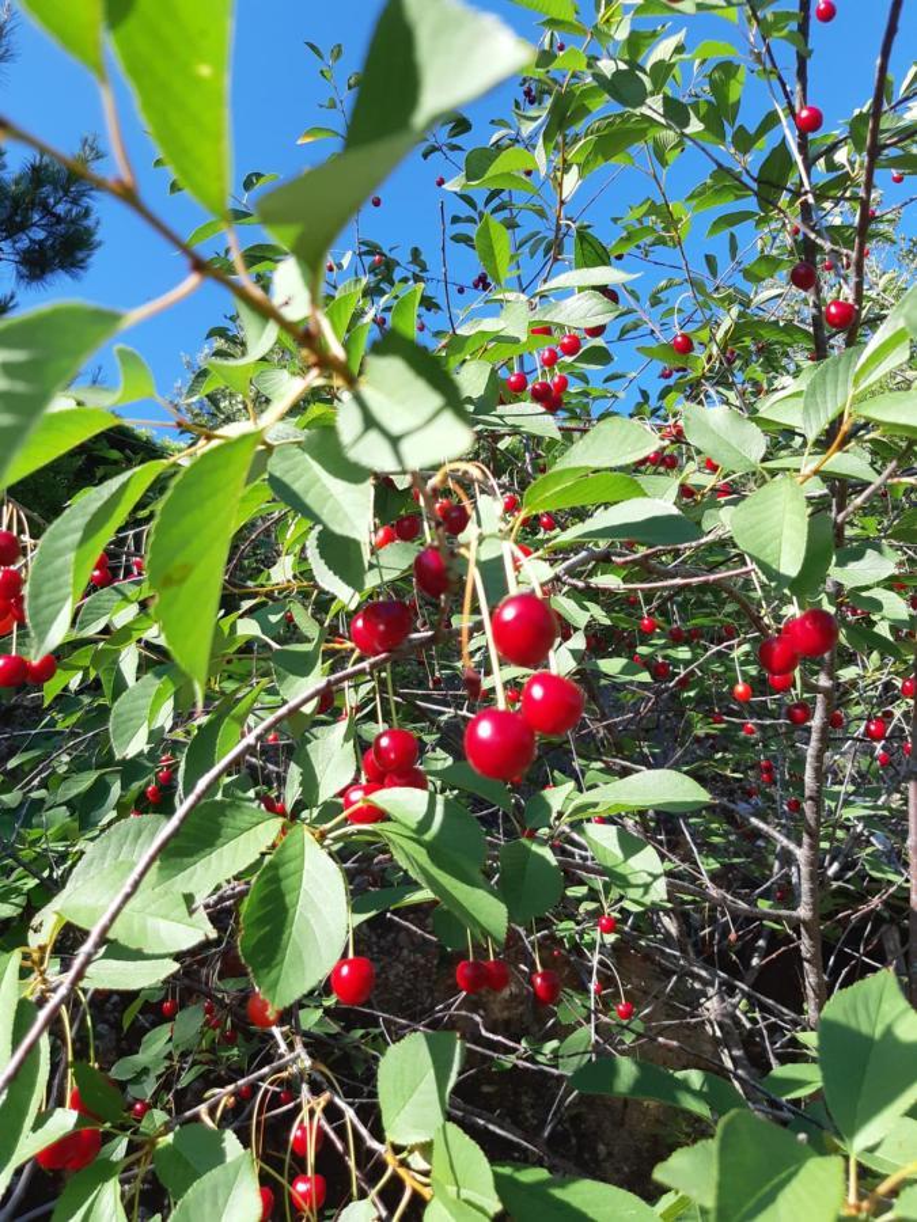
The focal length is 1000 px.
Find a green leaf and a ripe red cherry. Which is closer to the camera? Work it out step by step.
Green leaf: pixel (196, 550), depth ≈ 21.2 cm
Ripe red cherry: pixel (499, 744), depth ≈ 26.0 cm
Comparison: 21.2 < 26.0
Closer to the camera: green leaf
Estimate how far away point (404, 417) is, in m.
0.202
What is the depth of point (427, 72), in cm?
16.3
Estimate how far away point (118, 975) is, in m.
0.340
